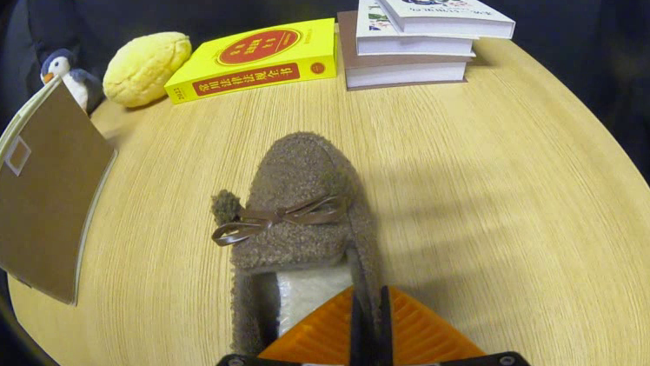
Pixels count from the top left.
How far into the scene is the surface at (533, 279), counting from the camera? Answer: Its depth is about 15.4 centimetres.
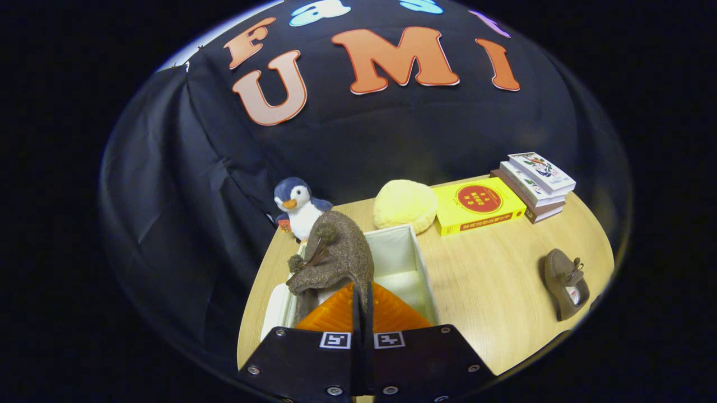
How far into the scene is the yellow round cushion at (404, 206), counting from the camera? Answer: Its depth is about 38.9 centimetres.
